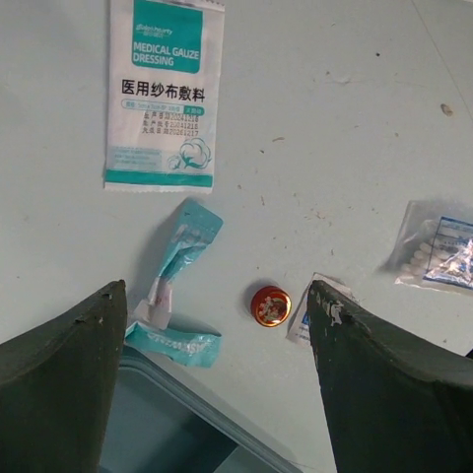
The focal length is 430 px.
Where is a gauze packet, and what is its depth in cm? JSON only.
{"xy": [165, 94], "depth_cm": 22.4}
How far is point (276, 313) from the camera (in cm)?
27.1
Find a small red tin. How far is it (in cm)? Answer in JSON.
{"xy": [271, 306], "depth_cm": 26.9}
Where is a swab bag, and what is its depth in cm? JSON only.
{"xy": [469, 258], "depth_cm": 29.5}
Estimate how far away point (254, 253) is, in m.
0.265
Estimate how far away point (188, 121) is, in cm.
23.1
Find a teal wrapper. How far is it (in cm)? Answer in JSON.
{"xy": [181, 247], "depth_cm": 24.1}
